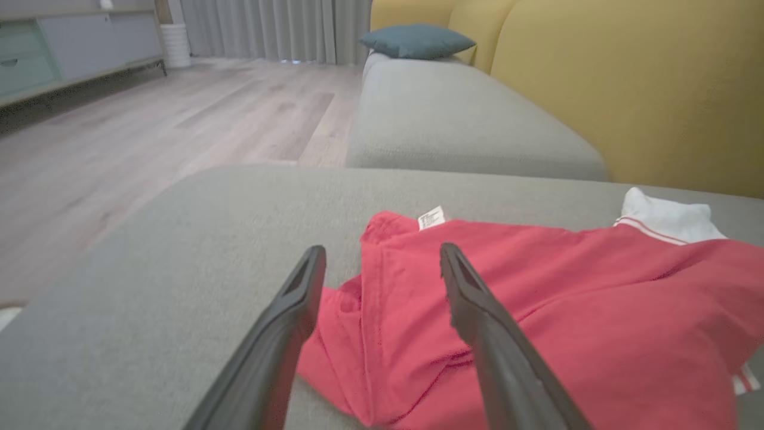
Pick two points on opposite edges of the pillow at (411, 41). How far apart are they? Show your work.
True span ≈ 63.6 cm
Edges: (360, 41), (474, 41)
Span in the image = 474 - 360 = 114 px
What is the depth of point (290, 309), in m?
0.078
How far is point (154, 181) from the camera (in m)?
1.059
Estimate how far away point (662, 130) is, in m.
0.537
